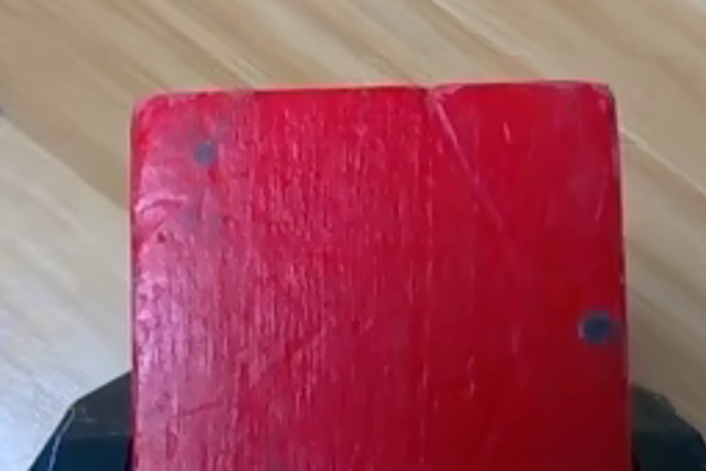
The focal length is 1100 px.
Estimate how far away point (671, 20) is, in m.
0.176
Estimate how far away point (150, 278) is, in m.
0.093
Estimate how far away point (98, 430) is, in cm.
10.3
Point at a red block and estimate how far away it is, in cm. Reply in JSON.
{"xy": [380, 372], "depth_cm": 9.2}
